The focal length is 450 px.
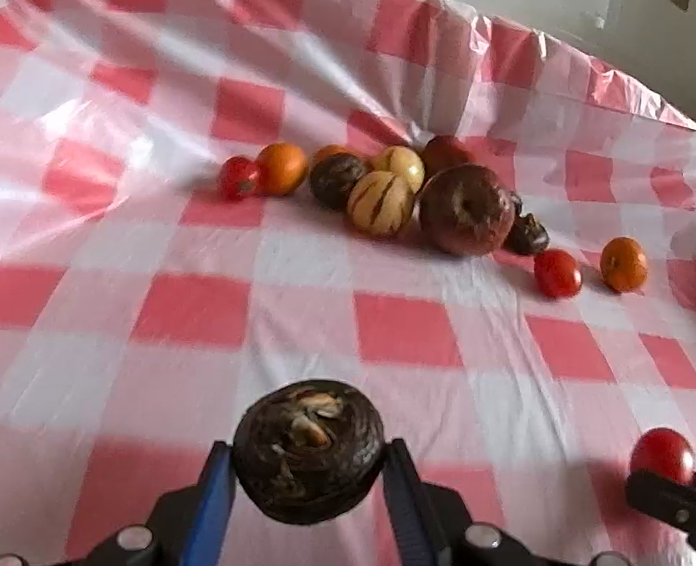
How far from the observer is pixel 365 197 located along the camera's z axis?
294mm

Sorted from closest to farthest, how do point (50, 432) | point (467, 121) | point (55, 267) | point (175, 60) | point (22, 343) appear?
point (50, 432) → point (22, 343) → point (55, 267) → point (175, 60) → point (467, 121)

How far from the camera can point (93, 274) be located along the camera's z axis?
229 mm

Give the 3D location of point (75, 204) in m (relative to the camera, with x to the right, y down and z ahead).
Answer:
(-0.182, -0.060, 0.261)

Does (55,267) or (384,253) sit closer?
(55,267)

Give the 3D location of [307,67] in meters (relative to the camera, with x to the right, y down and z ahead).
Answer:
(-0.030, -0.180, 0.339)

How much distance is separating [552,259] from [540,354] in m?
0.08

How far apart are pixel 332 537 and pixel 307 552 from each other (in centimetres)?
1.1

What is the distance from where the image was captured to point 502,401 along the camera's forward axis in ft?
0.69

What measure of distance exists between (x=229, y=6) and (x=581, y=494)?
1.315 feet

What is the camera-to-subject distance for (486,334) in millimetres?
251

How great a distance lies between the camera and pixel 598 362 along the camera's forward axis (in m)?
0.26

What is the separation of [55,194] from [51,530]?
0.22 m

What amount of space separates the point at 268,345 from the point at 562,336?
187mm

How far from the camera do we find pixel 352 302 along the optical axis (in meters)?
0.25

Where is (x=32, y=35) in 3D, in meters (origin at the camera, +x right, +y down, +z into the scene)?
(-0.252, -0.221, 0.262)

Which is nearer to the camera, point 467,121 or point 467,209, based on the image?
point 467,209

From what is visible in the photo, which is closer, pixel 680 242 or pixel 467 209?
pixel 467 209

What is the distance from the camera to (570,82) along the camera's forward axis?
1.135 feet

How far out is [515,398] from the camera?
0.21 meters

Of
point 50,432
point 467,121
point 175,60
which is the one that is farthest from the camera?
point 467,121

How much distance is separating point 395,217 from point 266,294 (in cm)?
10.7

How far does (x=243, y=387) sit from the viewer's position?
188mm
